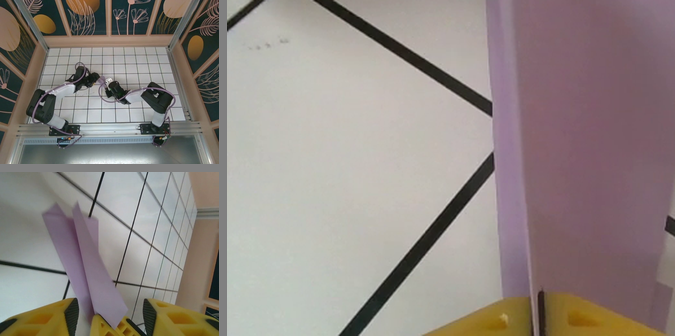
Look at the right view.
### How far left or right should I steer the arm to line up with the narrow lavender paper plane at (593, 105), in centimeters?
1.6 centimeters right or so.

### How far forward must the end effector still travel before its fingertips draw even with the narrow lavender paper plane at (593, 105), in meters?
About 0.065 meters, forward only.

